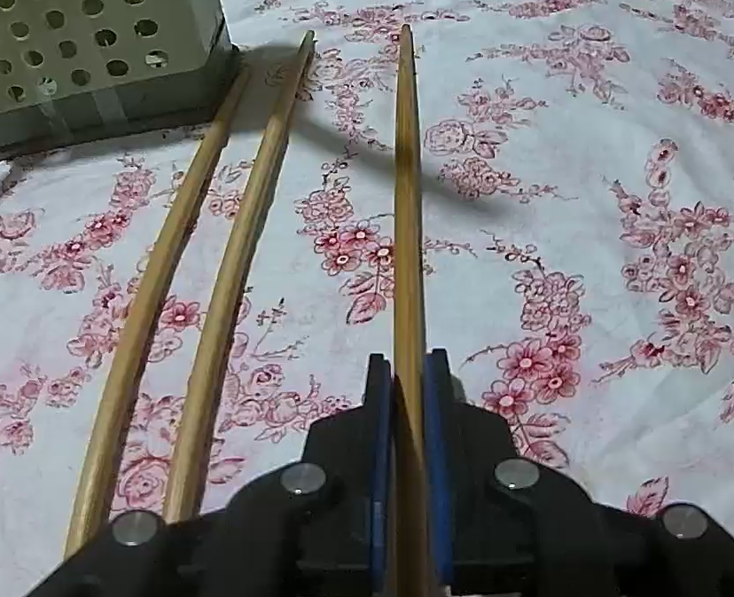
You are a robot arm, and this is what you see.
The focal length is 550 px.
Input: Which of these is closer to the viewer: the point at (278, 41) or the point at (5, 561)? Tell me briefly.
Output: the point at (5, 561)
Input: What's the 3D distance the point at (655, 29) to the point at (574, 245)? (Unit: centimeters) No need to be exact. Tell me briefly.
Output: Estimated: 16 centimetres.
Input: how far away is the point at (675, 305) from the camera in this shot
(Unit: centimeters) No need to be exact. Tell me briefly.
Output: It's about 14 centimetres away.
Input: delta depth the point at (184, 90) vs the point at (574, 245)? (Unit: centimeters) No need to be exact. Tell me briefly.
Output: Estimated 5 centimetres.
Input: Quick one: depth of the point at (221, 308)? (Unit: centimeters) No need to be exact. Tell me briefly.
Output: I'd say 15 centimetres.
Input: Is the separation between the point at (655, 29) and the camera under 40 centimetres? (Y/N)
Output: Y
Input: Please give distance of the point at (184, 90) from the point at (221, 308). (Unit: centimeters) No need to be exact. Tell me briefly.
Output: That's roughly 10 centimetres.
